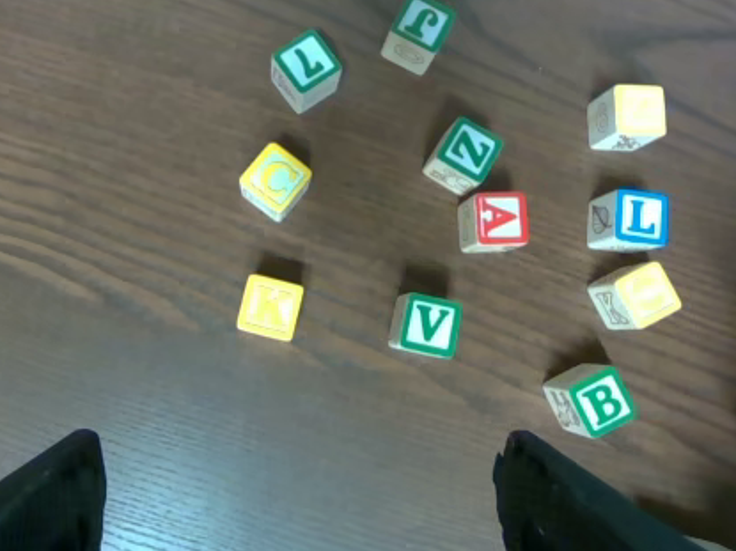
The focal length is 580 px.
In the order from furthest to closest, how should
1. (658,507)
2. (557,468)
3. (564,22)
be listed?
(564,22)
(658,507)
(557,468)

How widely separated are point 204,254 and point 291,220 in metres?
0.06

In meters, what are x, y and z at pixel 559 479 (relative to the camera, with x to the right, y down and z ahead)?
(0.025, 0.027, 0.080)

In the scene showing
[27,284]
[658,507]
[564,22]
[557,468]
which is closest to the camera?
[557,468]

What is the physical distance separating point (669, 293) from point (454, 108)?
0.531ft

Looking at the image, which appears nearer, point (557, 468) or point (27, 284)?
point (557, 468)

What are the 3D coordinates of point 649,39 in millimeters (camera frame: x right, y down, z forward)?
(182, -154, 394)

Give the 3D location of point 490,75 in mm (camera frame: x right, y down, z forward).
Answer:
(76, -127, 372)

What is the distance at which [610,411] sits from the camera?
0.33 meters

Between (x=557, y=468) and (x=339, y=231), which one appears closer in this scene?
(x=557, y=468)

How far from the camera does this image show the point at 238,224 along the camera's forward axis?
0.34 m

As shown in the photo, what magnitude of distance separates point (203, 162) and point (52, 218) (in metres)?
0.09

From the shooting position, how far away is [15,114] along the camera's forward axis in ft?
1.04

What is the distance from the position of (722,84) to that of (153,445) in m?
0.42

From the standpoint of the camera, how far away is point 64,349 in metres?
0.31

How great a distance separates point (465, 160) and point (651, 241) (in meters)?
0.11

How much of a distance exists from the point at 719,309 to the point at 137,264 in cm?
35.3

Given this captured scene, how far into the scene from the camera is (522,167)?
0.37 meters

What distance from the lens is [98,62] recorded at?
1.083ft

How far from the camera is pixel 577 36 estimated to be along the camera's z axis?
38.5cm

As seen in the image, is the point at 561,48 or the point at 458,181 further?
the point at 561,48

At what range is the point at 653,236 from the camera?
0.34 metres

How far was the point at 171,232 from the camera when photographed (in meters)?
0.33
